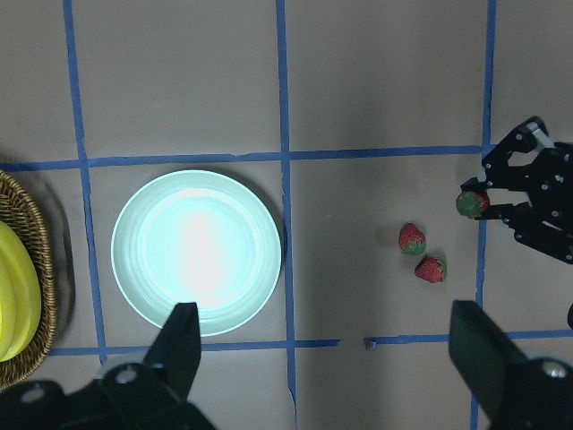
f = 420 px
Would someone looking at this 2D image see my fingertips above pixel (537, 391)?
yep
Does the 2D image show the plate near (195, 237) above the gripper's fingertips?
yep
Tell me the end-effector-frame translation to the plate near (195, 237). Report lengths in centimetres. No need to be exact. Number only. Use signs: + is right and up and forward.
(-14, -6, 33)
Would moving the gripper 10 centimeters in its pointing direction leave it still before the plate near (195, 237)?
yep
